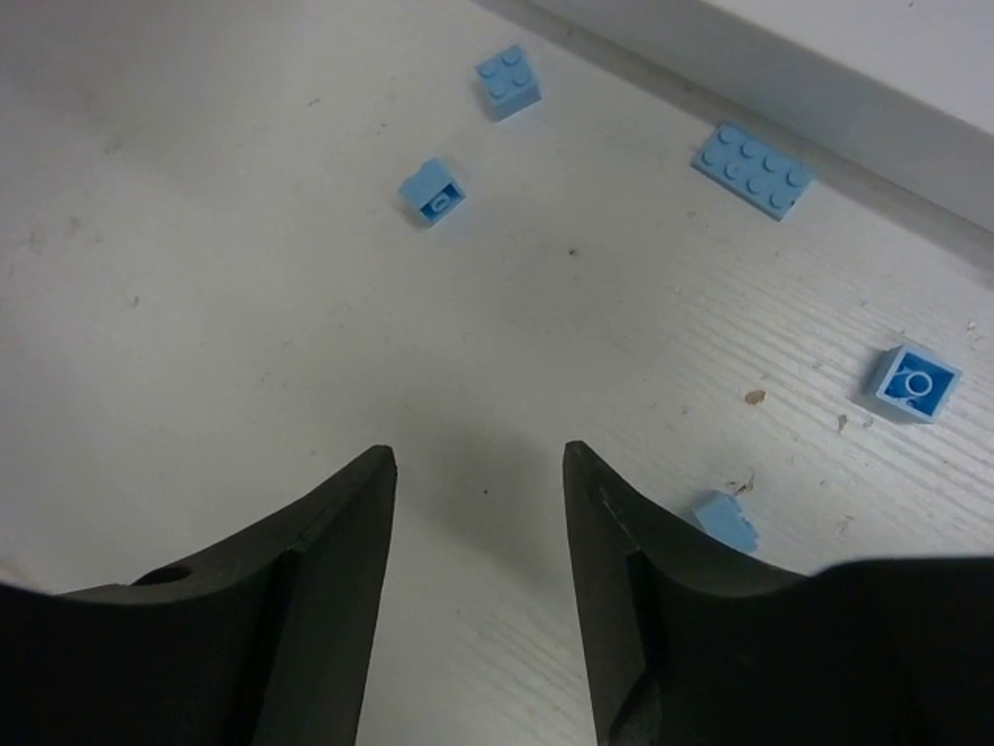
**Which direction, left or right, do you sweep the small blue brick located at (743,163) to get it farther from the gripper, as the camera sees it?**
right

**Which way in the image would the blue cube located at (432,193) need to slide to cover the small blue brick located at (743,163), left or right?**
right

